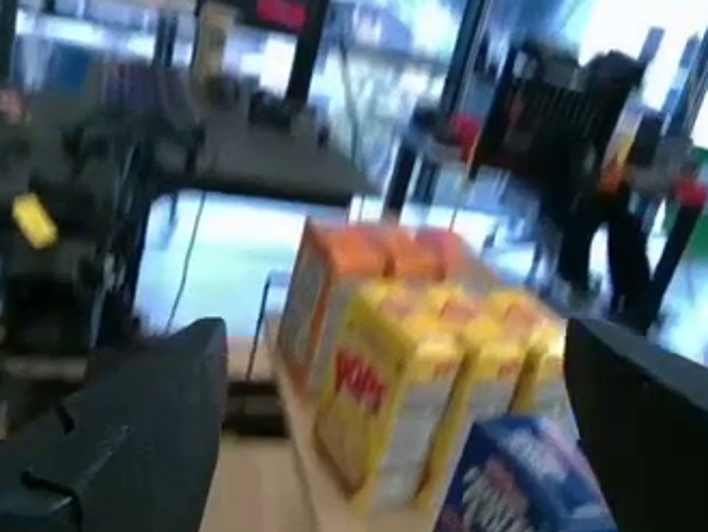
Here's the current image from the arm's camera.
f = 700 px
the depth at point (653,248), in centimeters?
324.0
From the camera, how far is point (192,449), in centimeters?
9.0
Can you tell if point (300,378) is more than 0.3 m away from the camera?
Yes.
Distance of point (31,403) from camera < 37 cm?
No.
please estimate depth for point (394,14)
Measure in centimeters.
303.8
